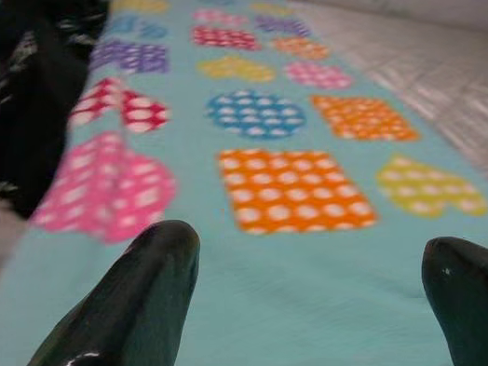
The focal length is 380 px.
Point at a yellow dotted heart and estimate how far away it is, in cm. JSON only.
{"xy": [419, 188], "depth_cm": 43.1}
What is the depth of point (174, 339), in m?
0.085
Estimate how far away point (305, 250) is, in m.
0.315
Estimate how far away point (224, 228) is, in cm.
31.9
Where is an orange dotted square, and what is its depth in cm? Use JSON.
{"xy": [280, 191], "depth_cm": 37.7}
